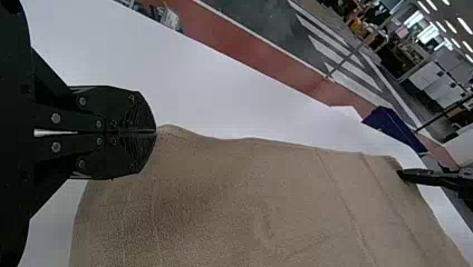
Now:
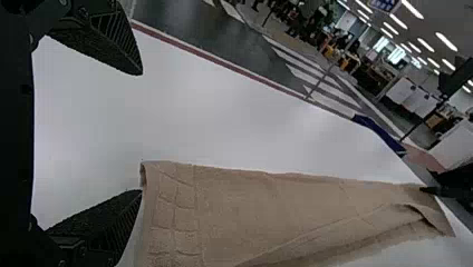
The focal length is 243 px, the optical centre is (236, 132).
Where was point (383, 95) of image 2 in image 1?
[405, 78]
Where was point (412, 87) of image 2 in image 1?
[439, 73]
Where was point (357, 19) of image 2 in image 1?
out of view
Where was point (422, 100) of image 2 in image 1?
[447, 88]
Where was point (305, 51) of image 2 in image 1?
[330, 22]
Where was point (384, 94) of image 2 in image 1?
[407, 77]
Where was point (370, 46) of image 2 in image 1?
[402, 21]
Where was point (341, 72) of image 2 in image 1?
[366, 49]
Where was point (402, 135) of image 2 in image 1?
[419, 125]
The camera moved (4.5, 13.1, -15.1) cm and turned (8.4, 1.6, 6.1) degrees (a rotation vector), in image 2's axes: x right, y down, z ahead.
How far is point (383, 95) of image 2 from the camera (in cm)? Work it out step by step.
Same point in image 1: (405, 78)
Lens distortion: small
With the camera's turn undone = (405, 78) rotated by (-8.4, -1.6, -6.1) degrees = (386, 99)
Shift in y = 99 - 95 = 4 px, too small to triangulate
Depth by eye: about 778.8 cm
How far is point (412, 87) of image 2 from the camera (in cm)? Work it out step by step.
Same point in image 1: (439, 73)
Lens distortion: small
With the camera's turn undone = (439, 73) rotated by (-8.4, -1.6, -6.1) degrees = (417, 91)
Shift in x = 417 - 412 = 5 px, too small to triangulate
Depth by eye: about 748.5 cm
